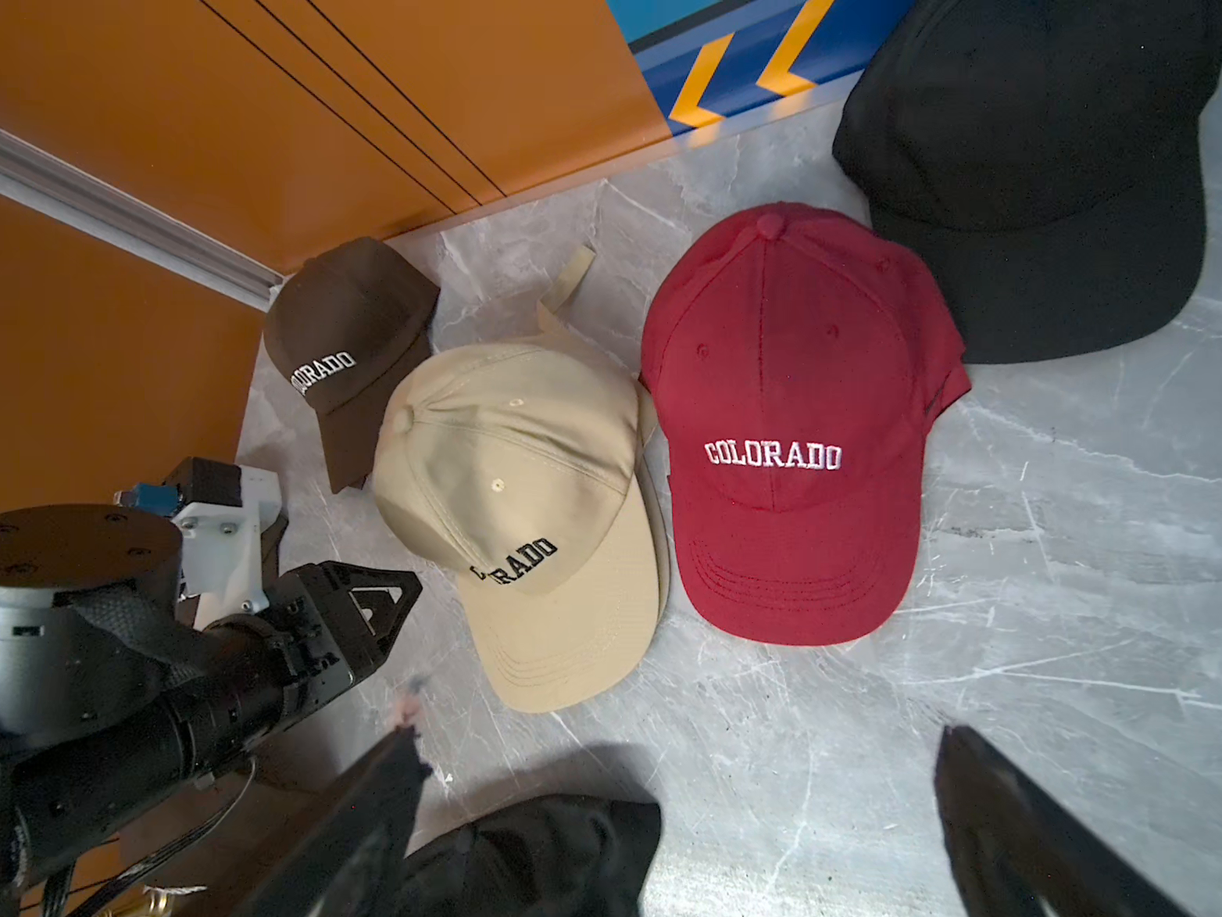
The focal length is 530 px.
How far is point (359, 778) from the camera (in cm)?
8.0
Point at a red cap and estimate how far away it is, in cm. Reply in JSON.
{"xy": [801, 340], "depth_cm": 27.1}
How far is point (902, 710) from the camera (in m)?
0.316
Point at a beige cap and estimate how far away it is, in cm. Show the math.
Location: (509, 477)
Edges: (462, 348), (651, 637)
Size in the image = √((651 - 462)² + (637 - 348)²) = 345 px
True size ≈ 22.4 cm
Depth = focal length × true size / size in the image = 530 × 22.4 / 345 = 34.4 cm
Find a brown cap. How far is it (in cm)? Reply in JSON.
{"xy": [348, 317], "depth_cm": 49.9}
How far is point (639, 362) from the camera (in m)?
0.447
